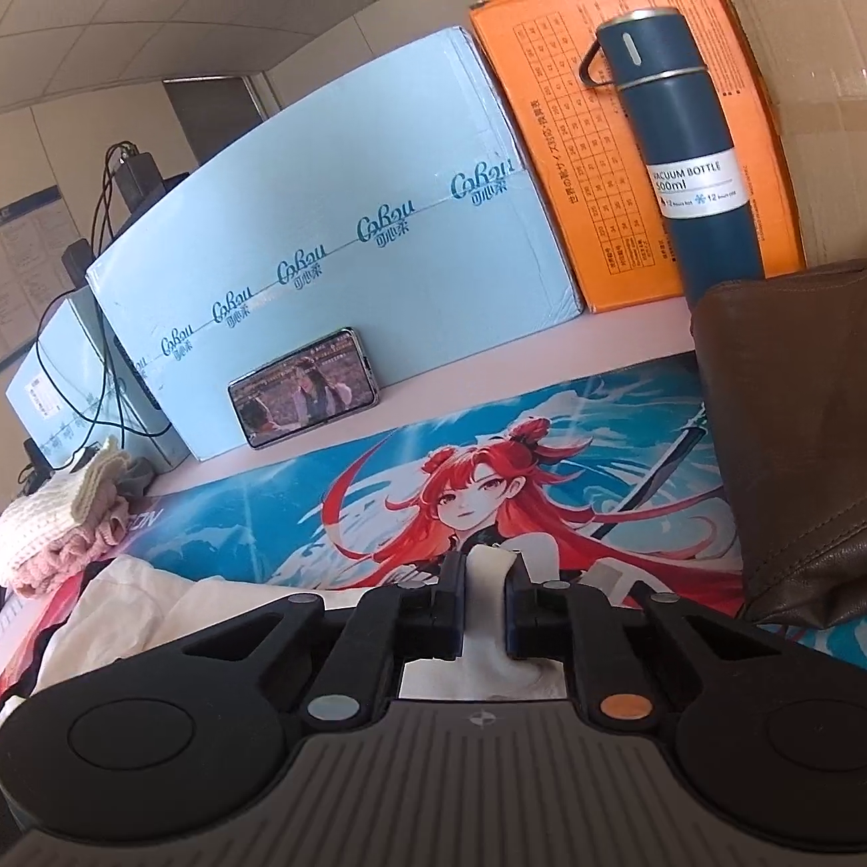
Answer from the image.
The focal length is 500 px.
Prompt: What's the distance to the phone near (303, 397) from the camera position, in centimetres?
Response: 46.1 centimetres.

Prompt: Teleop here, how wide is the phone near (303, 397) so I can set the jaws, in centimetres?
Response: 7.6 centimetres.

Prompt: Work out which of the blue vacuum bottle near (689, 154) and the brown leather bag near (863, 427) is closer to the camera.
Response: The brown leather bag.

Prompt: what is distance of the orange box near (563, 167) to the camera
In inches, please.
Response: 13.9 inches.

